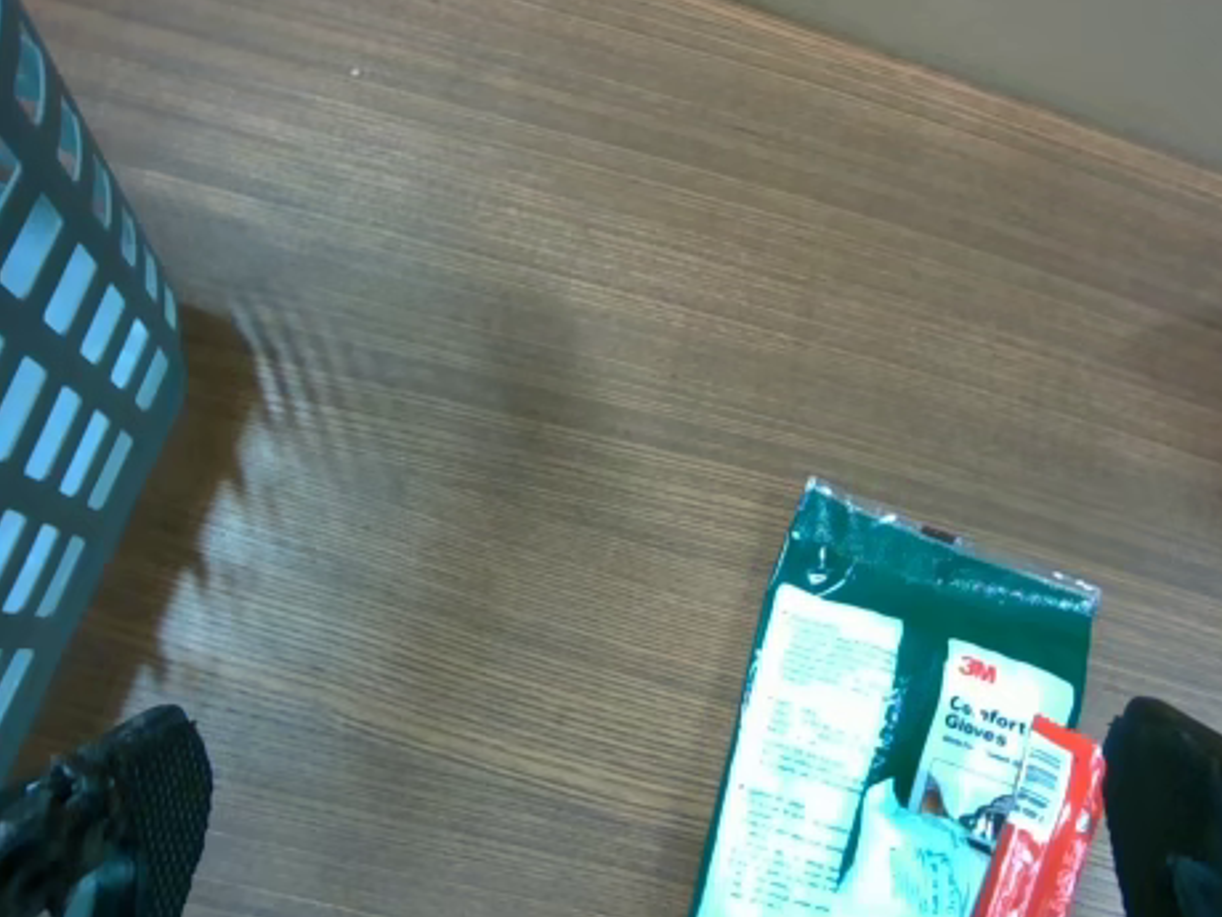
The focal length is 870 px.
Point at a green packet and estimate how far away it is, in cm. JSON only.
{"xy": [925, 641], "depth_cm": 34.3}
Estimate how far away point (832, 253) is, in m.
0.404
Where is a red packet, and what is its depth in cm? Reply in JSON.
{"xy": [1042, 841], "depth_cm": 32.8}
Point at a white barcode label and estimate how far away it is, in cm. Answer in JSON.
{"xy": [1042, 782], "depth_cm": 33.4}
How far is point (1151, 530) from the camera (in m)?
0.386
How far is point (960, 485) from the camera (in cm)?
38.0
